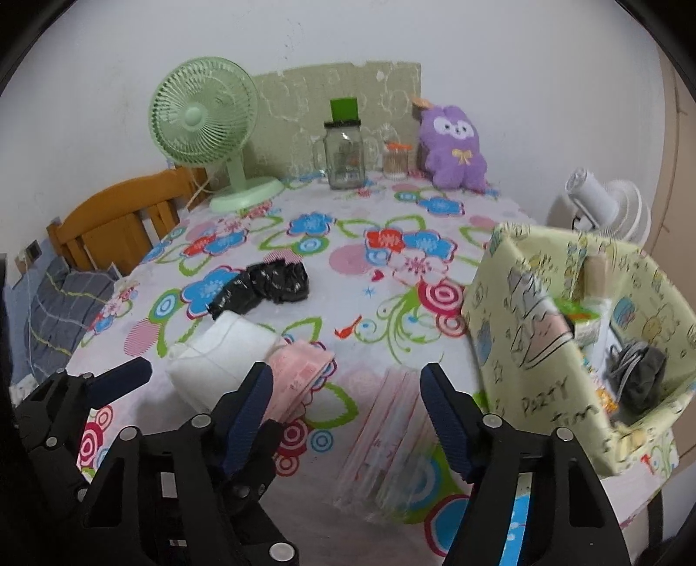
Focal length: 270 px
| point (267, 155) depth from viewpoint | 22.8 inches. |
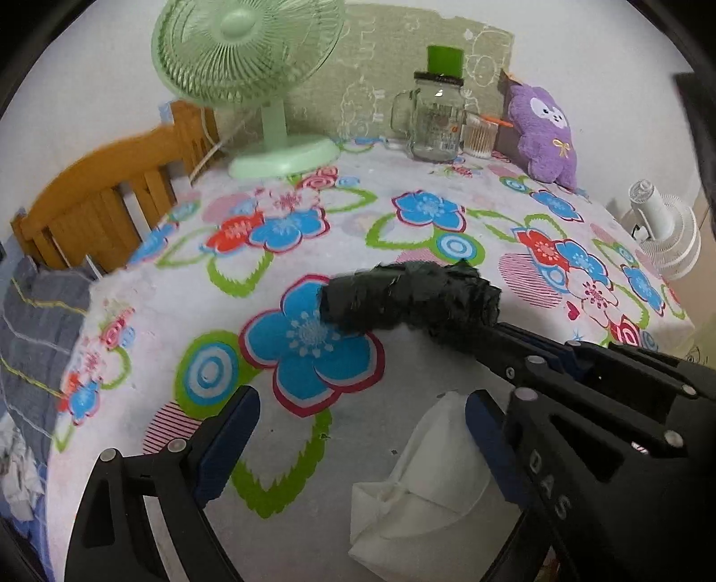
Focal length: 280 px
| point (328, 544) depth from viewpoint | 3.4 inches. |
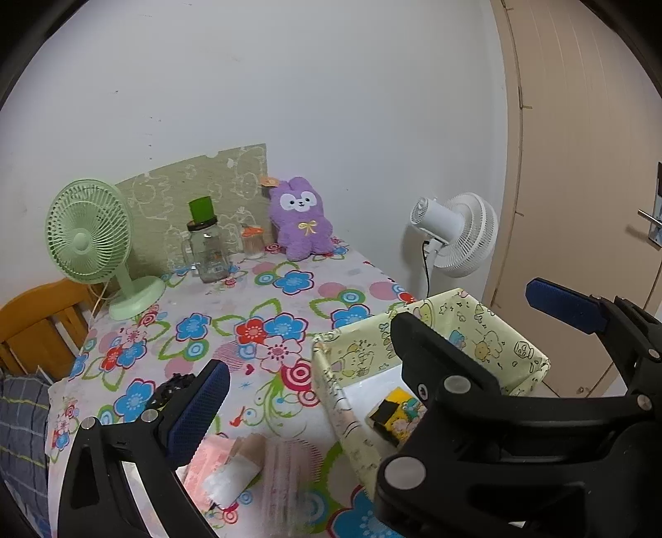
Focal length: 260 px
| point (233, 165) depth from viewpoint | 21.9 inches. |
